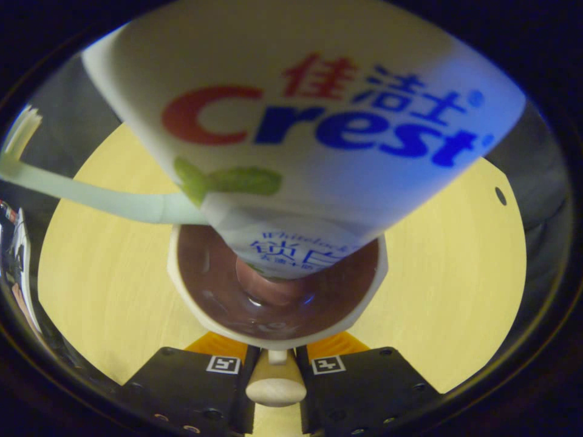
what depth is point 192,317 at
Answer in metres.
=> 0.177 metres.
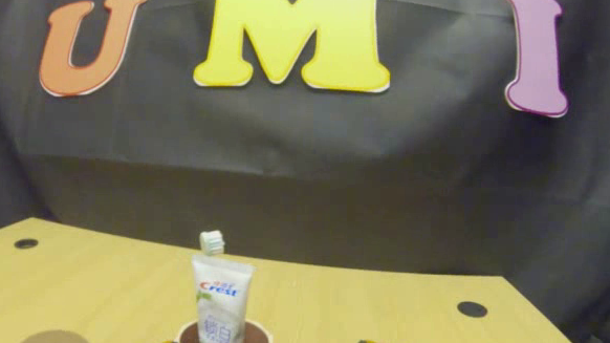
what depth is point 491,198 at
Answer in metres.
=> 0.531 metres.
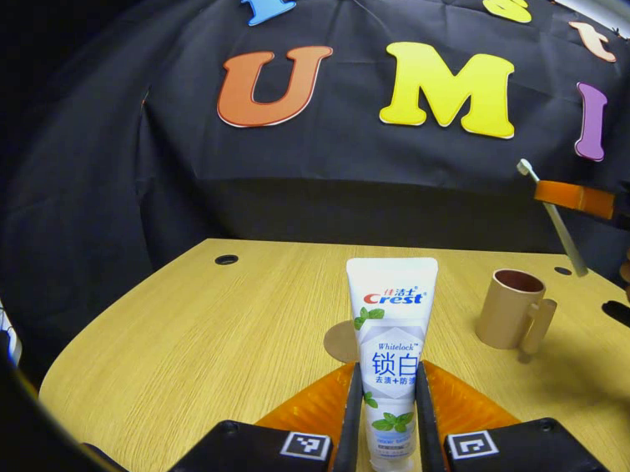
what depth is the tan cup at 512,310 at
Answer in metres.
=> 0.227 metres.
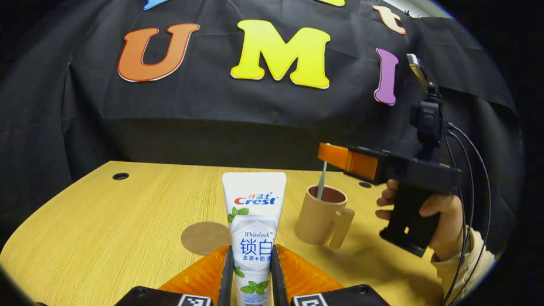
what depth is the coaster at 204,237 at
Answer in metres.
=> 0.262 metres.
